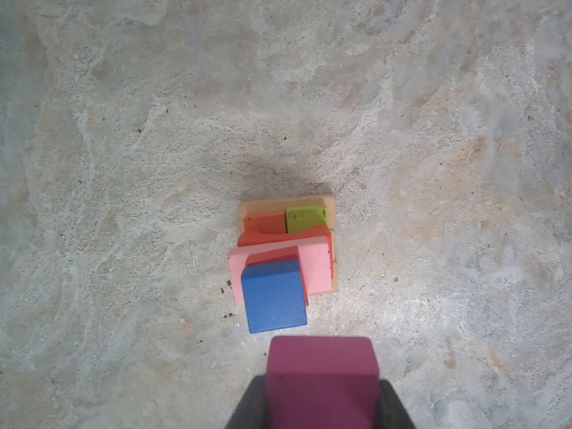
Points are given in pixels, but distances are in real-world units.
direct distance the spot at (423, 200)–the spot at (327, 146) - 4 inches
the spot at (423, 200) depth estimate - 10 inches
camera range to the spot at (330, 43) - 9 inches
